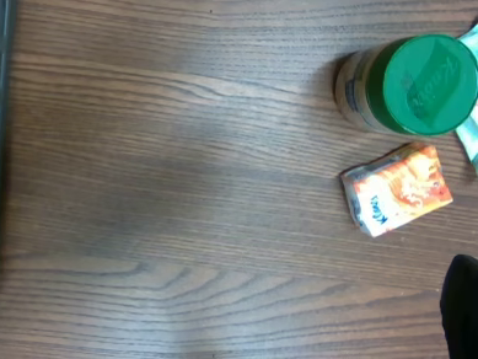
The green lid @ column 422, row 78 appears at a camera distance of 23.8 centimeters.
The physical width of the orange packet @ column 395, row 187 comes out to 5.4 centimeters.
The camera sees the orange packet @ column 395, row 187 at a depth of 31.6 centimeters.
